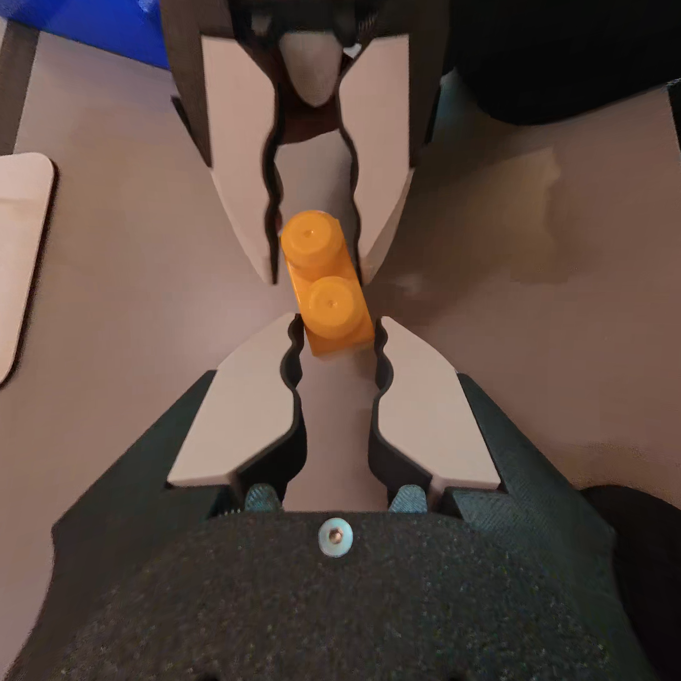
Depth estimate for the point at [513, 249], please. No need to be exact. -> ~20 centimetres
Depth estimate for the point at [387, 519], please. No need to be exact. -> ~5 centimetres
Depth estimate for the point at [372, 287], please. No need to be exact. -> ~21 centimetres
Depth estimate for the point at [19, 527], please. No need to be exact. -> ~21 centimetres
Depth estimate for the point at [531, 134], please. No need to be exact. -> ~21 centimetres
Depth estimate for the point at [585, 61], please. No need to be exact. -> ~20 centimetres
